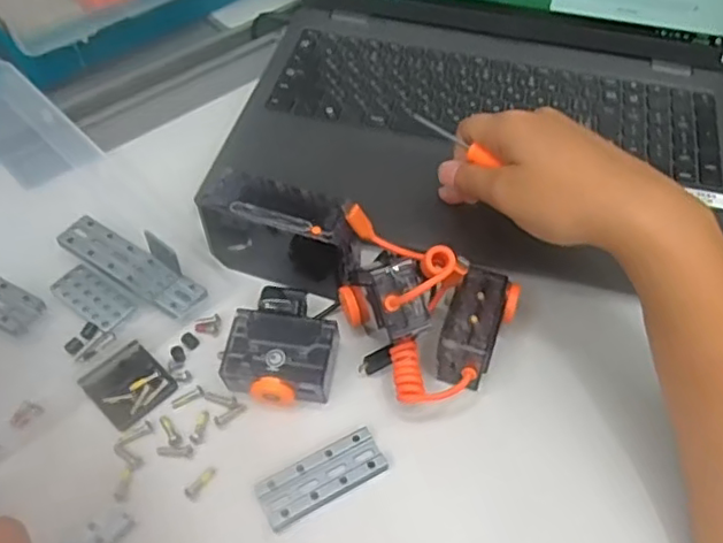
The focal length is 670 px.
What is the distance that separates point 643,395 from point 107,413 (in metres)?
0.287

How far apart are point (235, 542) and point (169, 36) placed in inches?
17.03

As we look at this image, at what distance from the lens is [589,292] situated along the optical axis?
0.405m

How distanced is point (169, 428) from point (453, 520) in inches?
6.07

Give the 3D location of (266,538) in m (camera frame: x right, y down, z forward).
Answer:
(-0.045, 0.127, 0.323)

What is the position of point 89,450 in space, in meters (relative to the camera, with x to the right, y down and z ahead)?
(-0.138, 0.091, 0.349)

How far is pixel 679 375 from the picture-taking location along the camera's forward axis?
0.304m

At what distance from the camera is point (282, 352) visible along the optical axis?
1.184ft

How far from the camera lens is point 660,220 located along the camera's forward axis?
0.974 feet

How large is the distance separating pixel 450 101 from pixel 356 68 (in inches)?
3.17

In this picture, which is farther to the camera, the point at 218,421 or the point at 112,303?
the point at 112,303

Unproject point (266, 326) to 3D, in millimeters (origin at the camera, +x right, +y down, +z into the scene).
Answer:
(-52, 30, 372)

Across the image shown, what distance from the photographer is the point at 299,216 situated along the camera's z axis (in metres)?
0.381

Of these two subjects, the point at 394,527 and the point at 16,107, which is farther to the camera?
the point at 16,107

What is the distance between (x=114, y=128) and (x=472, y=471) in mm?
339

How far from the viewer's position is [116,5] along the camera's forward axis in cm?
53.7

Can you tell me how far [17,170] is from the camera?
476mm

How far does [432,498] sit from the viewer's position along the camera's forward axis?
0.342 meters

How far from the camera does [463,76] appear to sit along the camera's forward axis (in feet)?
1.704

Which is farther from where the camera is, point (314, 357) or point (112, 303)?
point (112, 303)

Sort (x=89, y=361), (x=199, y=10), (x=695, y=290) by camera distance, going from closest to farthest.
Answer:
(x=695, y=290), (x=89, y=361), (x=199, y=10)

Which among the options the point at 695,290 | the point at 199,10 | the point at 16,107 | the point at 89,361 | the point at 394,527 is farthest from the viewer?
the point at 199,10

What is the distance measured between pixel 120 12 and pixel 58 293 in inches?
9.97
